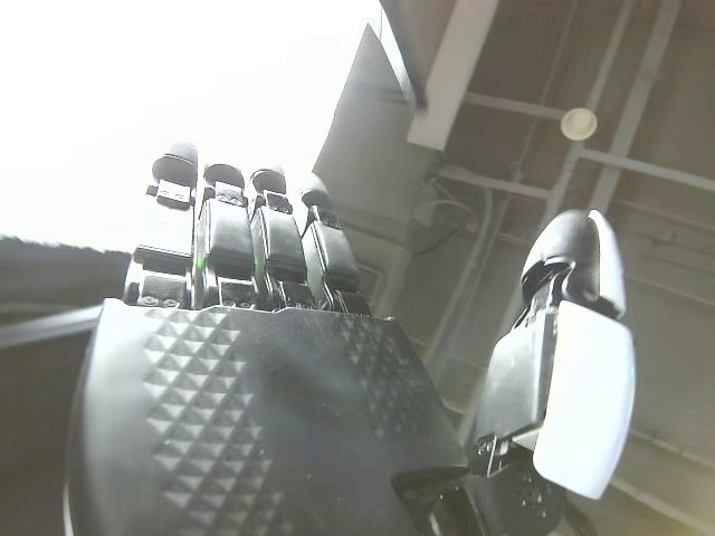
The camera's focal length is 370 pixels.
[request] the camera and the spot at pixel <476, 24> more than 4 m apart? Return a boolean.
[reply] False
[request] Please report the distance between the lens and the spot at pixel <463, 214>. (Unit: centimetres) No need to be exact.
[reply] 223 cm
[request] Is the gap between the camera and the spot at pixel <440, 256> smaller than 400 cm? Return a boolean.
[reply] True
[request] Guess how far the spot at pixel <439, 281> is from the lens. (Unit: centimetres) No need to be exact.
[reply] 229 cm
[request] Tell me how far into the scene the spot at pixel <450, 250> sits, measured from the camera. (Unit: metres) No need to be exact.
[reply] 2.28 m
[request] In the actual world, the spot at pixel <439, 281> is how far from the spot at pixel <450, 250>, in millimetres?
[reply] 203 mm
